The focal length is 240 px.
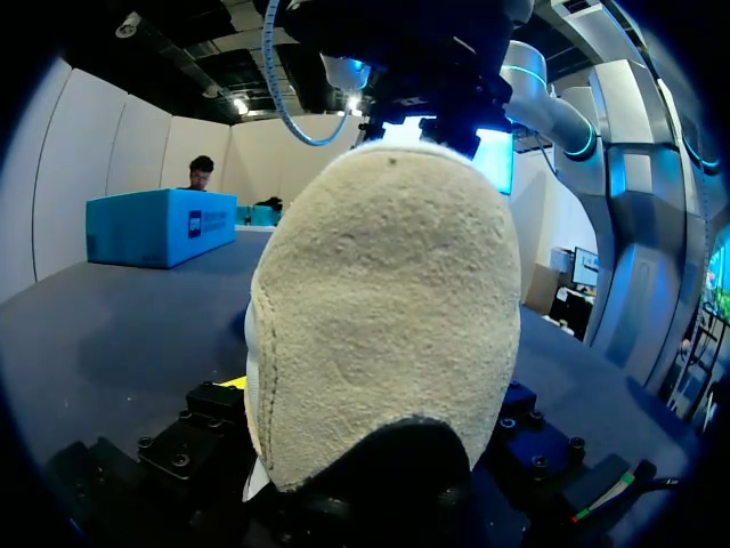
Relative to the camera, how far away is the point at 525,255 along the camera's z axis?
96.30 inches

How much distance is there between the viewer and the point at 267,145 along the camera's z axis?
215.1 centimetres

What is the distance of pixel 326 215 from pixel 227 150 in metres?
3.091

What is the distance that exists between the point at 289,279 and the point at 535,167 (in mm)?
3353

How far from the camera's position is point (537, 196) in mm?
2274

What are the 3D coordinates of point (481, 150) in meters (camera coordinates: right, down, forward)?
(0.826, -0.899, 1.357)

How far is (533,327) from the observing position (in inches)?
11.12

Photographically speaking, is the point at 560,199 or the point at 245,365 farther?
the point at 560,199

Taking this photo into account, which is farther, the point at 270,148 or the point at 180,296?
the point at 270,148

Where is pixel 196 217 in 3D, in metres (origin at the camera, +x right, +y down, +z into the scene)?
(-0.347, -0.129, 0.405)

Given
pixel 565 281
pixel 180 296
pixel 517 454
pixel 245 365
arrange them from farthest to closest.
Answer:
1. pixel 565 281
2. pixel 180 296
3. pixel 245 365
4. pixel 517 454

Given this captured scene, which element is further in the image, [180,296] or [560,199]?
[560,199]

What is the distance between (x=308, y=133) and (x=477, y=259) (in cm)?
254.2

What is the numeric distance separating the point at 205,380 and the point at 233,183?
9.137 feet

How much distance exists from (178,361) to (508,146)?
1.860m

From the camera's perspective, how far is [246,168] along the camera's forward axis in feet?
7.299

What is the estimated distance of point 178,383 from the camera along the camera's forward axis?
4.49 inches

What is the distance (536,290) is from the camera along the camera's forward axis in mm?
2415

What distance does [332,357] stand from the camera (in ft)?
0.160

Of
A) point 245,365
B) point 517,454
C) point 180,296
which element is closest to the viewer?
point 517,454

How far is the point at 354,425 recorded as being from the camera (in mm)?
46

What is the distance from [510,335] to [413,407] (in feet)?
0.101

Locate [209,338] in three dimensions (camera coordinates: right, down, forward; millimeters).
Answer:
(-133, 51, 173)
